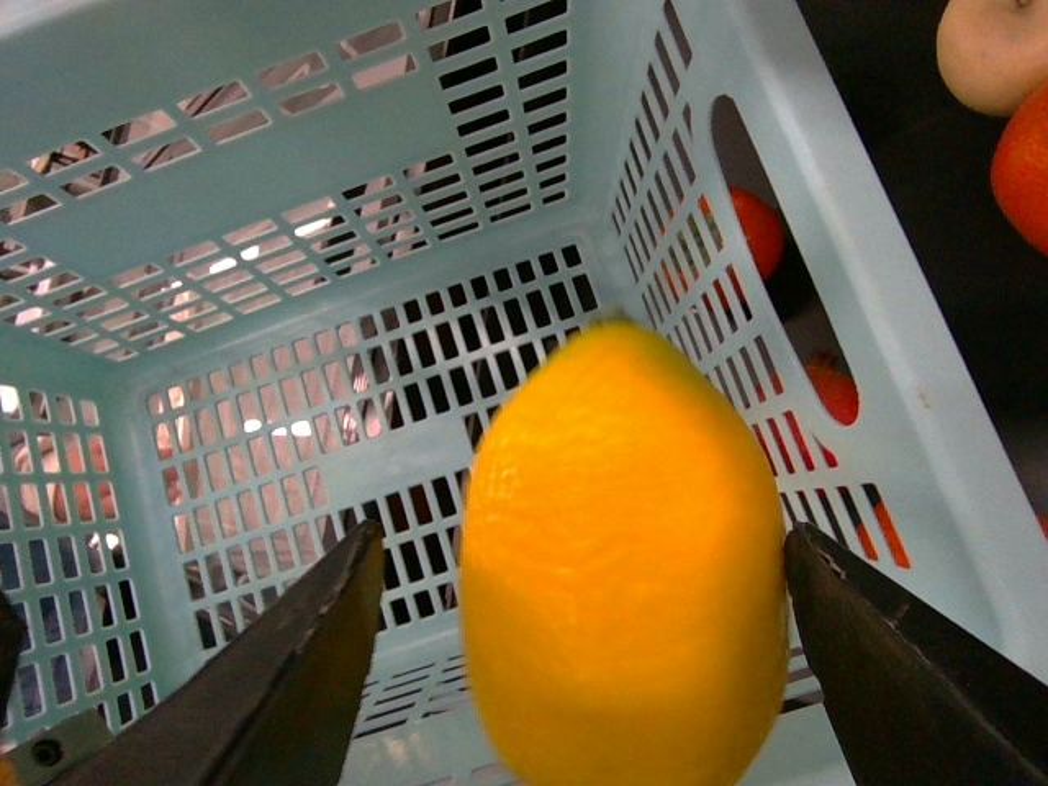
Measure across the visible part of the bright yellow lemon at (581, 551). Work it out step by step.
Actual size ≈ 4.8 cm
Opposite edges: (460, 551), (781, 551)
Apparent size = 781 − 460 = 321 px
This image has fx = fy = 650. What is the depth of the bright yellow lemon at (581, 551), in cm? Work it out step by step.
Depth = focal length × actual size / apparent size = 650 × 4.8 / 321 = 9.7 cm
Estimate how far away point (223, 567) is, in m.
0.364
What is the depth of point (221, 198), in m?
0.276
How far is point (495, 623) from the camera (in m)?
0.095
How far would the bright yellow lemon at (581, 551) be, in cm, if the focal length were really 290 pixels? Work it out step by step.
Depth = focal length × actual size / apparent size = 290 × 4.8 / 321 = 4.3 cm
